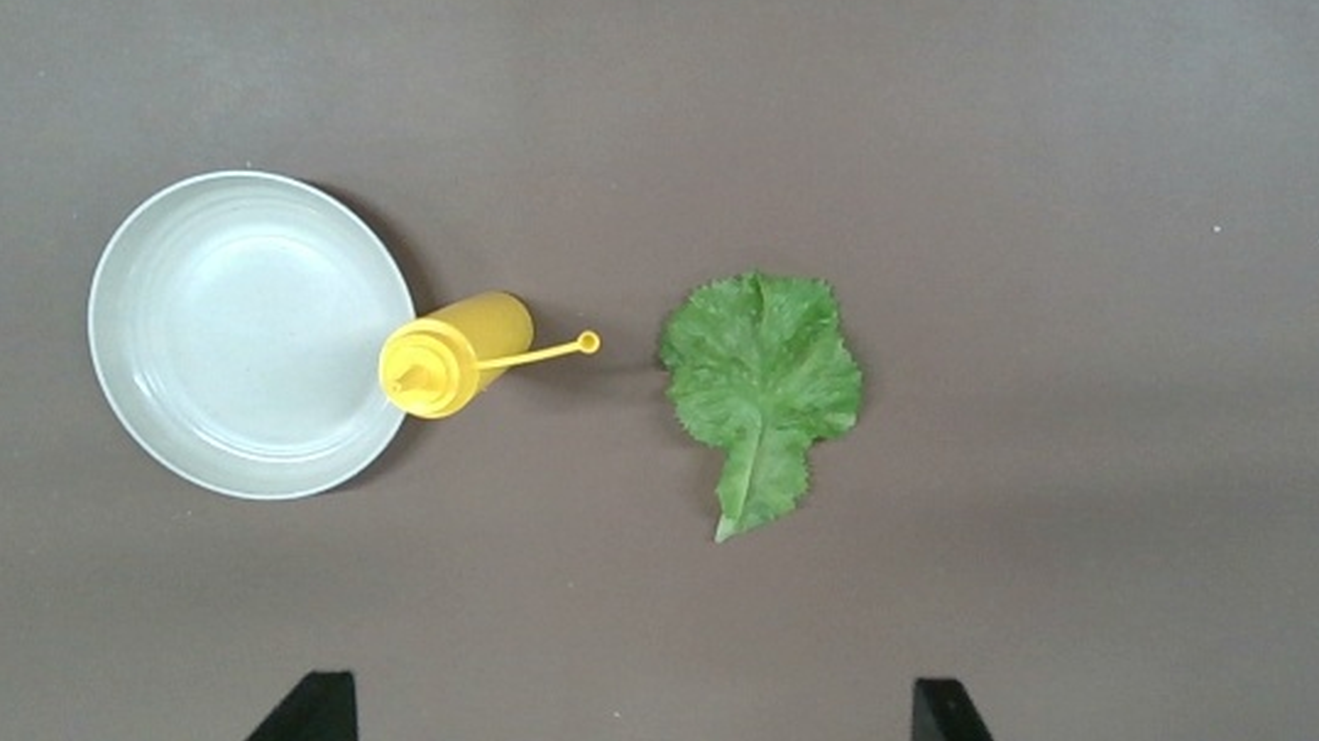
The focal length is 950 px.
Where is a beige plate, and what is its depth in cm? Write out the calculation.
Pixel: (250, 333)
Edge pixels: (230, 494), (267, 174)
Apparent size = √((267 - 230)² + (494 - 174)²) = 322 px
True size ≈ 19.9 cm
Distance = focal length × true size / apparent size = 950 × 19.9 / 322 = 58.7 cm
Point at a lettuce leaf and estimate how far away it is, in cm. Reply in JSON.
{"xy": [762, 377], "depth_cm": 57.0}
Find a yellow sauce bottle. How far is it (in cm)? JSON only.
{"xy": [456, 360], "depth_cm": 43.0}
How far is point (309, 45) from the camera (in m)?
0.554
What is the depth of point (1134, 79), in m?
0.551
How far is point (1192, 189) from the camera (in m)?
0.562
